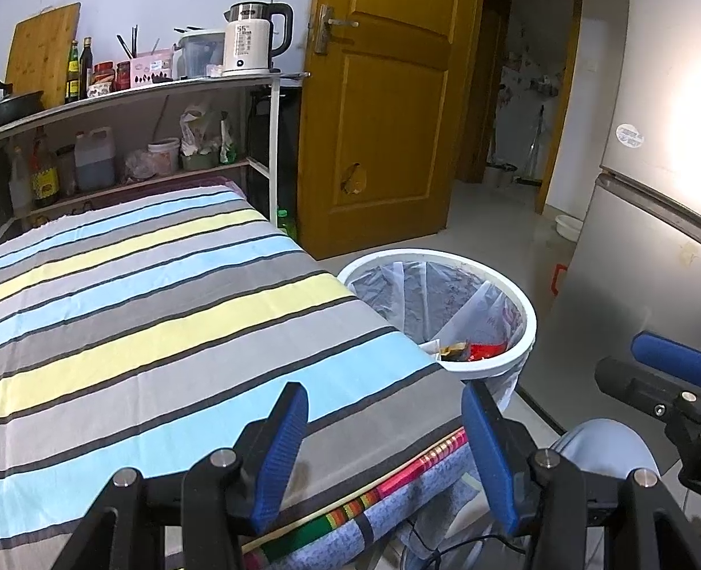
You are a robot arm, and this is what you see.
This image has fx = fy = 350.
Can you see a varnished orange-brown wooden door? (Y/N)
Y.
